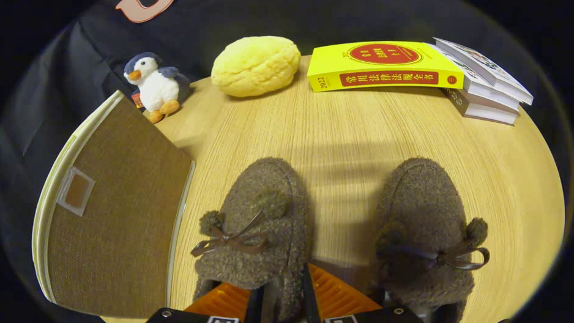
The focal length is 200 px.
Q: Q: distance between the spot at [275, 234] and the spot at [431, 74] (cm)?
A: About 33.7 cm.
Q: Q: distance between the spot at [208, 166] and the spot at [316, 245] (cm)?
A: About 20.0 cm.
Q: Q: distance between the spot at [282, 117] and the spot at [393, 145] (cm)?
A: About 16.7 cm.
